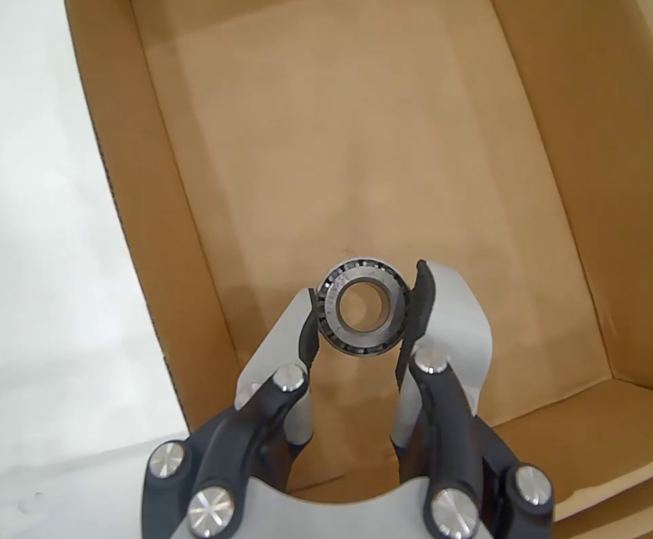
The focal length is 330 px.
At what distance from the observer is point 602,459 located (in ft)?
0.375

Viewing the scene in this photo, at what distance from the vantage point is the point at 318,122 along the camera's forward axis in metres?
0.180

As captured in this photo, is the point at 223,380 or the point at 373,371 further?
the point at 373,371

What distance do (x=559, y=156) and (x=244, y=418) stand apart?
191 millimetres

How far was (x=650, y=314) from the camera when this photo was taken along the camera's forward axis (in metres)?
0.132

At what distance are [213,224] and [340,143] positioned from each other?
8.2 cm

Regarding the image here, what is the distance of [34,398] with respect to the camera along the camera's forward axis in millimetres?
188

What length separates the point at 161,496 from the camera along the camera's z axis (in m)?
0.064

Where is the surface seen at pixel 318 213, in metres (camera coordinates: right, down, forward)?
(-0.005, -0.031, 0.178)

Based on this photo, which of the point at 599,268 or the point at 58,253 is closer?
the point at 599,268

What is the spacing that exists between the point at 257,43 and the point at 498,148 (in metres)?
0.145

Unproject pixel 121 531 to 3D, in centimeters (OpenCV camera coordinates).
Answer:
(-12.2, 15.4, 18.1)

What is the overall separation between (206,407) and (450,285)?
10.6 centimetres

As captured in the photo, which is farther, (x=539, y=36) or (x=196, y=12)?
(x=196, y=12)

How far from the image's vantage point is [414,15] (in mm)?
178

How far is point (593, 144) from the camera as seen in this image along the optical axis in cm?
14.0

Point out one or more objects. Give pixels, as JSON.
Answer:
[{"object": "bearing", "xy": [362, 316]}]

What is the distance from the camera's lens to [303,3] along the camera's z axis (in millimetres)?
183
